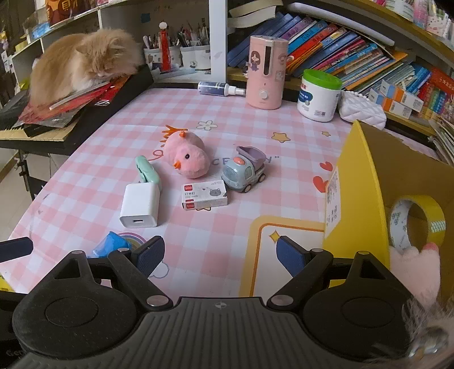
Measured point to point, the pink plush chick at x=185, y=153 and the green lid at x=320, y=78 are 14.6 inches apart.
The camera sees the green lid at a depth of 15.9 inches.
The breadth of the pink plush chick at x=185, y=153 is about 3.0 inches.
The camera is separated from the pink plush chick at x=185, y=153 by 11.1 inches.
